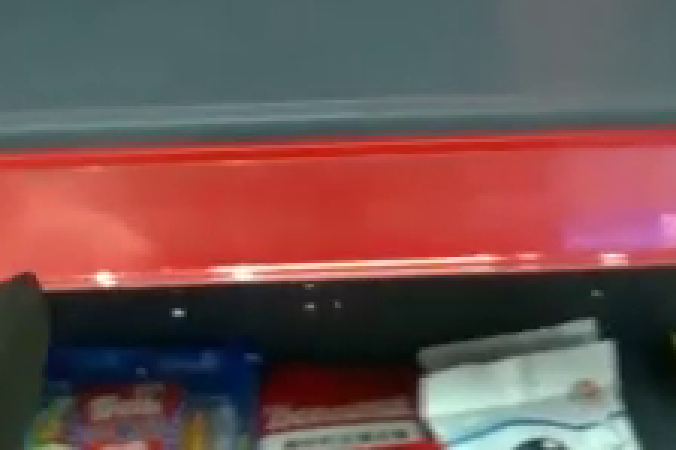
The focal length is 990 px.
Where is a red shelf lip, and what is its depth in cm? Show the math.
Position in the image: (372, 206)
Edges: (361, 141), (367, 277)
Size in the image = √((367 - 361)² + (277 - 141)²) = 136 px
Physical size ≈ 3.9 cm
Depth = focal length · physical size / size in the image = 990 · 3.9 / 136 = 28.4 cm
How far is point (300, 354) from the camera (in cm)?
77.8
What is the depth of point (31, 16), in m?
0.335
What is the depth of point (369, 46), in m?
0.318
